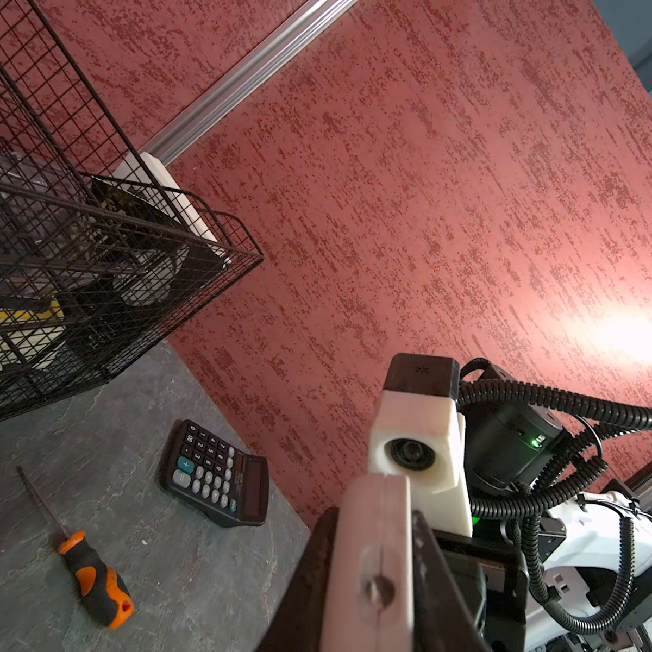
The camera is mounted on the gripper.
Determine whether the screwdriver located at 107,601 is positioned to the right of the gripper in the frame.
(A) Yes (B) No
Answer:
(B)
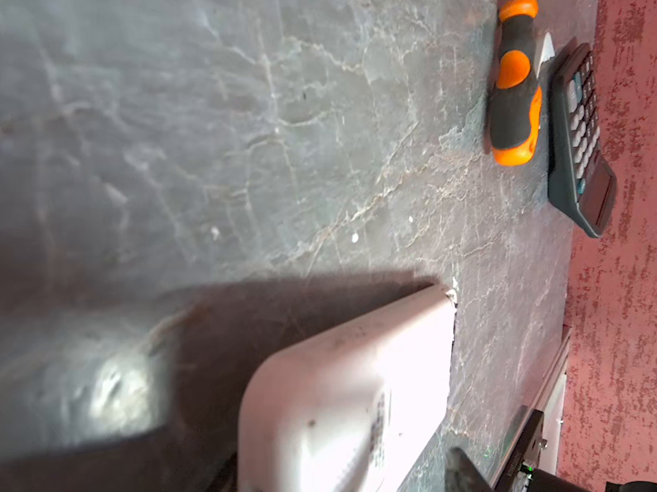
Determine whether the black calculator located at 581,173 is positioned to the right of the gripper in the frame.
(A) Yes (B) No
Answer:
(A)
